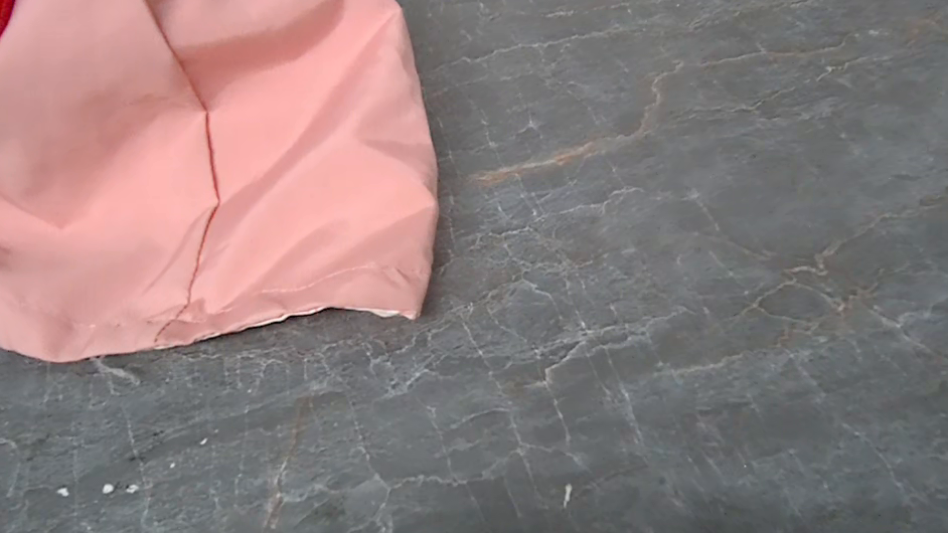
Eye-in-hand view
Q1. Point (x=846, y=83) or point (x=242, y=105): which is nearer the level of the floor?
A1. point (x=846, y=83)

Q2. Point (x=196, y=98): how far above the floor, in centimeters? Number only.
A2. 5

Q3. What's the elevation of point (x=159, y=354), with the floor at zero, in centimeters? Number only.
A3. 0

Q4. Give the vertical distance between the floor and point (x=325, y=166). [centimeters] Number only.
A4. 3

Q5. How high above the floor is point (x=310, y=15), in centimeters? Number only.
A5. 6

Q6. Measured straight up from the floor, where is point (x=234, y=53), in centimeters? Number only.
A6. 6

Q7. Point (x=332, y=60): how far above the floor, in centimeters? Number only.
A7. 4

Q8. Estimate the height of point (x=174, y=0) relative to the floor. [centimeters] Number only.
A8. 8

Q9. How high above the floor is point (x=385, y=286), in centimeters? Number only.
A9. 2

